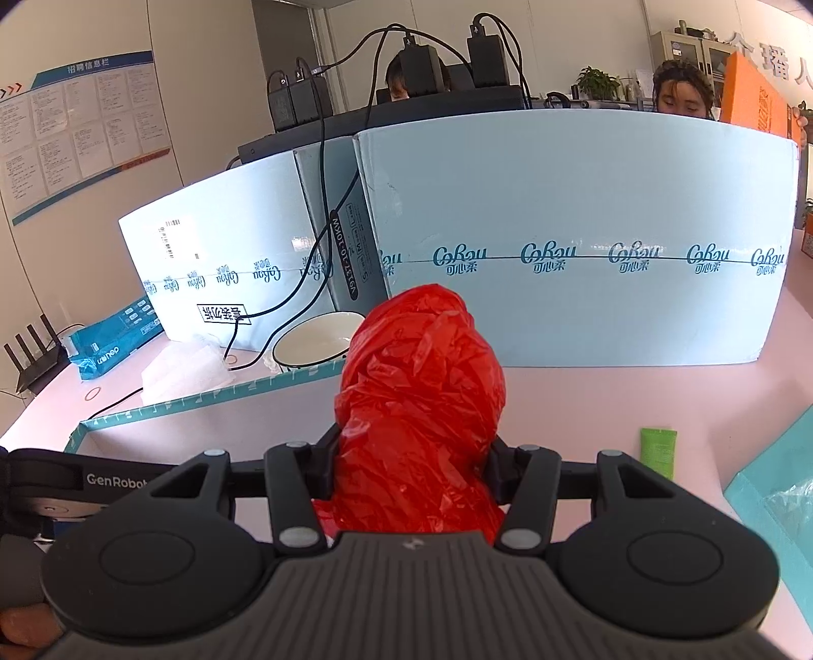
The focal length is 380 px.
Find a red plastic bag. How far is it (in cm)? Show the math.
Pixel: (421, 397)
Opposite edges: (335, 408), (499, 415)
Size in the image = √((499 − 335)² + (415 − 408)²) = 164 px
Actual size ≈ 4.9 cm
Distance from the camera = focal length × actual size / size in the image = 380 × 4.9 / 164 = 11.4 cm
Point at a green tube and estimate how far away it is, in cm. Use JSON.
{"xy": [656, 440], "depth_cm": 28.4}
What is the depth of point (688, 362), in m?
0.35
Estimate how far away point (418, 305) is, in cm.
13.0
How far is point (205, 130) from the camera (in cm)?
204.5
